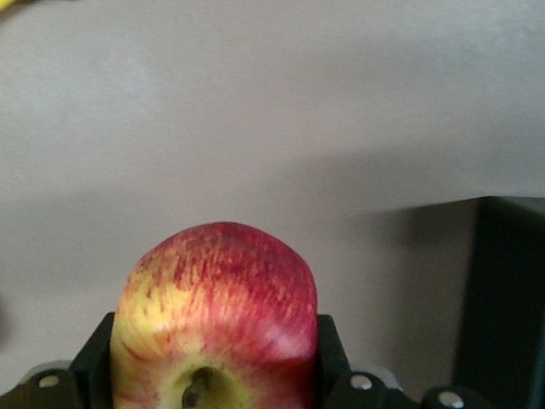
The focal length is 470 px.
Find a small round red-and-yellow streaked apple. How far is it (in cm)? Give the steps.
Pixel: (214, 331)
Opposite edges: (111, 341), (315, 341)
Apparent span = 315 - 111 = 204 px
True span ≈ 5.8 cm
Distance from the camera = focal length · true span / apparent span = 470 · 5.8 / 204 = 13.4 cm
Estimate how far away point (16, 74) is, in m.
0.316
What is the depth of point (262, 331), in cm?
12.4
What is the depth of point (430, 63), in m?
0.313
